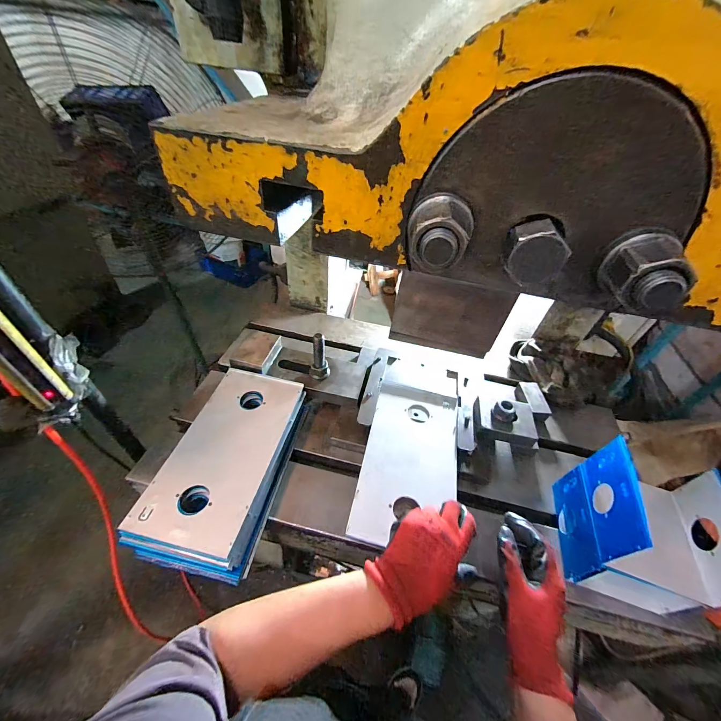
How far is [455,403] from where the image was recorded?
576 mm

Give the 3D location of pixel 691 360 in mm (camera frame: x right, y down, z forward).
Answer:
(1864, 2, 1742)

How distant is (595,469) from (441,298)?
1.114 feet

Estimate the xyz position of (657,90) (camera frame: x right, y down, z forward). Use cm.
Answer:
(12.6, -11.5, 13.2)

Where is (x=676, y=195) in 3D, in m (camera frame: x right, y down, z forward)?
(0.158, -0.083, 0.154)

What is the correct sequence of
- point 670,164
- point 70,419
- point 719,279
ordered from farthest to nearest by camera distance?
point 70,419, point 719,279, point 670,164

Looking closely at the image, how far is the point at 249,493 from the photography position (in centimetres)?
42.7

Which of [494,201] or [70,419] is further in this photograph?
[70,419]

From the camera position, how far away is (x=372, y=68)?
0.19m

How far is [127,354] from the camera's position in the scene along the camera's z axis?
56.5 centimetres

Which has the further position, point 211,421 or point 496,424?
point 496,424

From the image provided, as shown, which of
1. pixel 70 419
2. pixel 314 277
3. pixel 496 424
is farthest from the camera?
pixel 314 277

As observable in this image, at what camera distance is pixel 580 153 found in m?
0.15

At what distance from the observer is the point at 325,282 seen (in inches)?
30.72

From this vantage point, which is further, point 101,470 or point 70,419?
point 101,470

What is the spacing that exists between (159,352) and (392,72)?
2.160 ft

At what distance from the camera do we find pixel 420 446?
51.4 centimetres

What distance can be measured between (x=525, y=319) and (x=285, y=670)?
88.7cm

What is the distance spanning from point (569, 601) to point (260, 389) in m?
0.58

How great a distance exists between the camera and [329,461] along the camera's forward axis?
55.7 cm

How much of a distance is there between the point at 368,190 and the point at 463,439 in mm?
450

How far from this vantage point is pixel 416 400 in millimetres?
577

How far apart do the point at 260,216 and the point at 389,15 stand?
131 millimetres
